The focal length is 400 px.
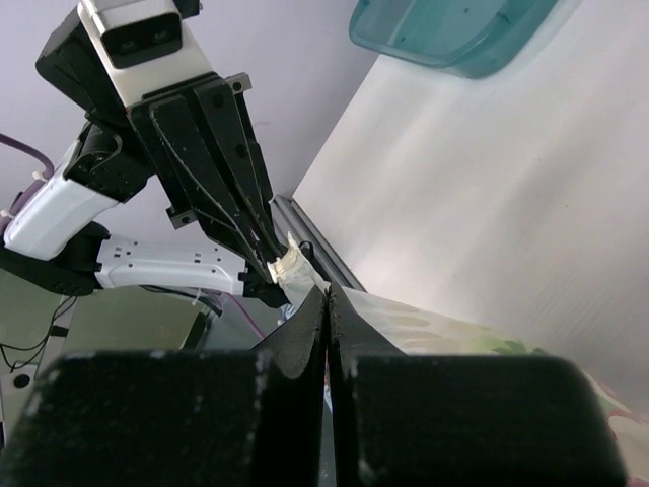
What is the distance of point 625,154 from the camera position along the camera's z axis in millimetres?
369

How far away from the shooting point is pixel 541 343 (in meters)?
0.377

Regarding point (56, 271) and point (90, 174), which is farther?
point (56, 271)

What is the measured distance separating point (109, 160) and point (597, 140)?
0.464m

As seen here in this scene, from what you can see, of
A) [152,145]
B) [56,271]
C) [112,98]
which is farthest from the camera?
[56,271]

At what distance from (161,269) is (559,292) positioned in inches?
19.22

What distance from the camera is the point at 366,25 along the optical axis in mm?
694

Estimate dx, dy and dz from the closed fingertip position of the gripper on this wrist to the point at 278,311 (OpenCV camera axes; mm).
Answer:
(-91, 102, 573)

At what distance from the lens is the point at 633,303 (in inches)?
13.01

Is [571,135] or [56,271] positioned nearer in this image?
[571,135]

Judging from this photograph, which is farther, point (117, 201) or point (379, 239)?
point (379, 239)

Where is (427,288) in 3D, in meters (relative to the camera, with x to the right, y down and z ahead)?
(0.123, 0.053, 0.494)

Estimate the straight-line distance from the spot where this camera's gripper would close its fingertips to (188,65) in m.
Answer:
0.184

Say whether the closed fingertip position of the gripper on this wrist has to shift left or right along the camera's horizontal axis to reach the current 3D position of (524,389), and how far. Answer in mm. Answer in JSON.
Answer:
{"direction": "right", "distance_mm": 17}

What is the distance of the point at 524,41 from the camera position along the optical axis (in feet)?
1.585

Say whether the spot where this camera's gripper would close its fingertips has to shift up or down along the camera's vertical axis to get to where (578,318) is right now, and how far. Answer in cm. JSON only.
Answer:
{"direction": "down", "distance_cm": 4.9}

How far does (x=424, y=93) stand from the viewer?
1.961ft

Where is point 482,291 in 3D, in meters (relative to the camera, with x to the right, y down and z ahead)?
(0.169, 0.050, 0.437)

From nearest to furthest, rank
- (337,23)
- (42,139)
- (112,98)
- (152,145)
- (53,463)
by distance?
(53,463)
(152,145)
(112,98)
(42,139)
(337,23)

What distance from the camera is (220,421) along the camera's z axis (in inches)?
1.23

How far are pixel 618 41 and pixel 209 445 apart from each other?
53.5cm

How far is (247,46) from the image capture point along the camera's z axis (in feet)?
2.421

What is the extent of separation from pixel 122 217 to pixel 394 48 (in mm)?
615

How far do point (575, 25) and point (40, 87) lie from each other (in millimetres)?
786

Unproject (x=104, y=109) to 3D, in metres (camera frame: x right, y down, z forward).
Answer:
(-0.177, -0.108, 0.310)

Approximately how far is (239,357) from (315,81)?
0.867 m

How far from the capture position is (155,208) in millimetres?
824
